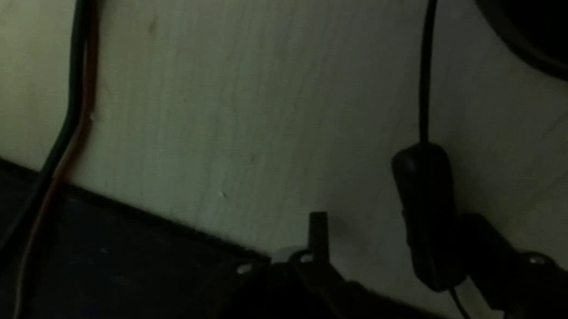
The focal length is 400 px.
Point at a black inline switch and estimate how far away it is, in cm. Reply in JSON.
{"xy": [421, 168], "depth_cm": 14.6}
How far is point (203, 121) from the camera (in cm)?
15.7
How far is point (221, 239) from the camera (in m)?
0.175
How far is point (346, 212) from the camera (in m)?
0.167
